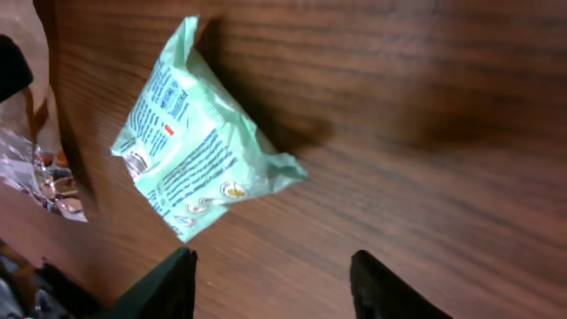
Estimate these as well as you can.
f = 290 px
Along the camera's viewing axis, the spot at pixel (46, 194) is 23 cm out.
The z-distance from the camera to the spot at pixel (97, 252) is 32 cm.
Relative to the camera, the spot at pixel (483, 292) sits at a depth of 12 cm.
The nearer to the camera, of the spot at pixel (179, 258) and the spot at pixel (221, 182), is the spot at pixel (179, 258).
